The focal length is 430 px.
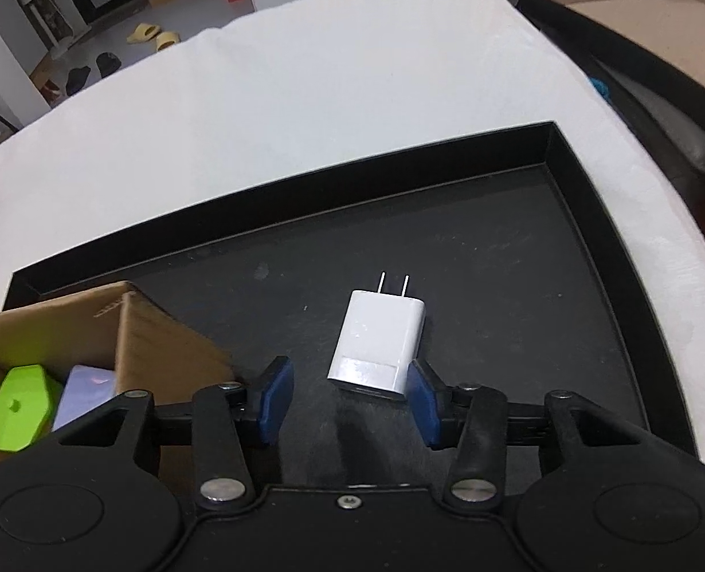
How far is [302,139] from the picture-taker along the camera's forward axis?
29.2 centimetres

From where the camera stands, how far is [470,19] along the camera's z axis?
0.33 meters

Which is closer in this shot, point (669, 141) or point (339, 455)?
point (339, 455)

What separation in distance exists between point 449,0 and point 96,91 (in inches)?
17.71

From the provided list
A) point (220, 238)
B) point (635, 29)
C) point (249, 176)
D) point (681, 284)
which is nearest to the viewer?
point (681, 284)

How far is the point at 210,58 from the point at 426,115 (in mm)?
274

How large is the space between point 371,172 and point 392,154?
0.01 meters

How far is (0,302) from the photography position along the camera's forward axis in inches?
11.50

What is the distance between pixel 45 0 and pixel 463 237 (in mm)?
3151

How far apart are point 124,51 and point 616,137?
6.768 ft

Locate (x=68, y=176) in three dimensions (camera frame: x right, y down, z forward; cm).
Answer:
(-29.2, -10.9, 36.0)

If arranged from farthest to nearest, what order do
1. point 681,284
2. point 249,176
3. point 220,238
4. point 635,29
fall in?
point 635,29
point 249,176
point 220,238
point 681,284

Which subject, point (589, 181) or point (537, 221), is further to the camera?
point (537, 221)

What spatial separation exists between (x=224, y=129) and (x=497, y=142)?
220 mm

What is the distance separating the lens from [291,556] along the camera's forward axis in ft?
0.15

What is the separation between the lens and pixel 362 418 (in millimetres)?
184

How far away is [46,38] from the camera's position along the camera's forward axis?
1.92 meters

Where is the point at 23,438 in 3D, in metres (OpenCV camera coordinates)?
(-0.156, 0.075, 0.151)

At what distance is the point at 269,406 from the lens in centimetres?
9.8

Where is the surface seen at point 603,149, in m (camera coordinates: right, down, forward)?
(0.157, -0.083, 0.225)

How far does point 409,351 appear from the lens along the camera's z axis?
176mm

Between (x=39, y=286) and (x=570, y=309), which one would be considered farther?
(x=39, y=286)

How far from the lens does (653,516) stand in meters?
0.04
